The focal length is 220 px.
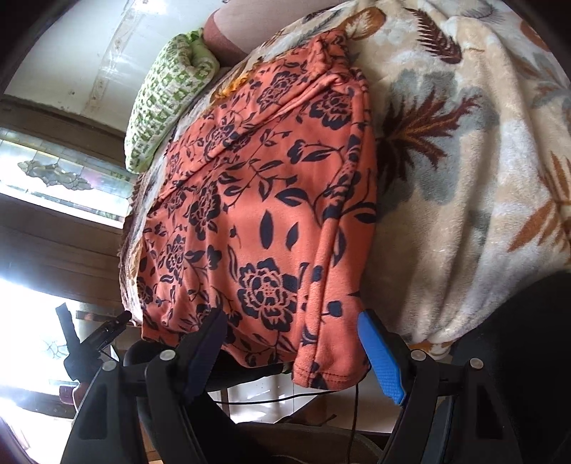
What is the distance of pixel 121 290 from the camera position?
0.572 m

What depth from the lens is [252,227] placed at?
20.3 cm

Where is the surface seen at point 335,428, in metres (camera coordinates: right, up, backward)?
(0.077, -0.297, -0.273)

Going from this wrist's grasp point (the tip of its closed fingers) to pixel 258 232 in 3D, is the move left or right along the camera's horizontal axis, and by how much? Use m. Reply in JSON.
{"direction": "left", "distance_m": 0.029}

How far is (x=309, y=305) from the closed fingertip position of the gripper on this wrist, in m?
0.013

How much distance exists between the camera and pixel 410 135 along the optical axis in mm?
135

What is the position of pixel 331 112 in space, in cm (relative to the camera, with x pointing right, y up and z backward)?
(4.0, 13.3, -17.7)

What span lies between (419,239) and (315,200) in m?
0.082

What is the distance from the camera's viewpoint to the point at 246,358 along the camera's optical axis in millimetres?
222

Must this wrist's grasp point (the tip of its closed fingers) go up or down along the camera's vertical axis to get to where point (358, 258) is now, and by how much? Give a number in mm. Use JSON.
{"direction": "up", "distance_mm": 32}

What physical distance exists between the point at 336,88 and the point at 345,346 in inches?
9.62

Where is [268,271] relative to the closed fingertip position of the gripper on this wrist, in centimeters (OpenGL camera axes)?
(-1.9, 1.9, -6.0)

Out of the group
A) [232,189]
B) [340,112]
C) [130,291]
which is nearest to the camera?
[340,112]

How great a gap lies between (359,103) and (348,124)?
0.022 metres

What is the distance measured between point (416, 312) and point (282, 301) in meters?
0.108

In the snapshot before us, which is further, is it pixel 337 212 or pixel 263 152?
pixel 263 152

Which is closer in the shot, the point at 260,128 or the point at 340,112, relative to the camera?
the point at 340,112

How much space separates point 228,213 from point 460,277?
8.53 inches

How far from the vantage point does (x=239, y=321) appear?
0.214m

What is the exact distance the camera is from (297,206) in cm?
17.3

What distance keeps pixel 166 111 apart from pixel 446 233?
2.486 feet

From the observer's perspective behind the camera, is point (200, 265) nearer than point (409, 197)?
No

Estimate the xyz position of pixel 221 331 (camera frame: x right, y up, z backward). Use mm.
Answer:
(-33, -40, -100)

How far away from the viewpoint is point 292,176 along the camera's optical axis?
0.184 metres

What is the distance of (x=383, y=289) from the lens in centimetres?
14.2

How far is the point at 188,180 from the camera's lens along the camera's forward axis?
349mm

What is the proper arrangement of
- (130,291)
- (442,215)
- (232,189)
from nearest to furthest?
1. (442,215)
2. (232,189)
3. (130,291)
